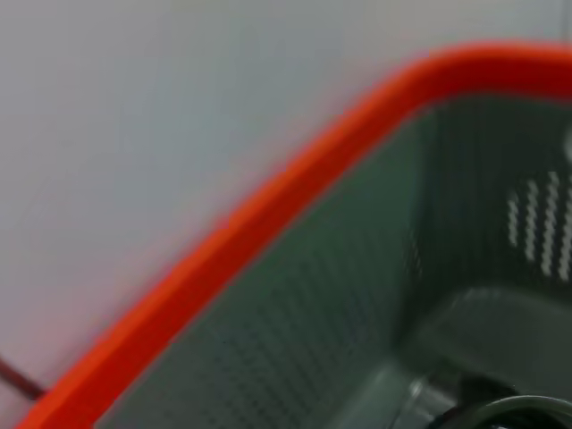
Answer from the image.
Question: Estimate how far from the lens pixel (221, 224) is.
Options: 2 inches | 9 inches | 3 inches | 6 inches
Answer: 9 inches

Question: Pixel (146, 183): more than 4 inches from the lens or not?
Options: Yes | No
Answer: Yes

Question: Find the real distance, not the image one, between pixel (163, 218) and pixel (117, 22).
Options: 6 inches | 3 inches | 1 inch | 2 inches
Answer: 3 inches

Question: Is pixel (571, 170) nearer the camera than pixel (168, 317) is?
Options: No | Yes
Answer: No

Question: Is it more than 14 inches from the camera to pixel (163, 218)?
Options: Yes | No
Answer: No

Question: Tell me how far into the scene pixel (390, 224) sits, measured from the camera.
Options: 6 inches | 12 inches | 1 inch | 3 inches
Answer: 12 inches

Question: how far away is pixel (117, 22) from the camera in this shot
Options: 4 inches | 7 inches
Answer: 7 inches

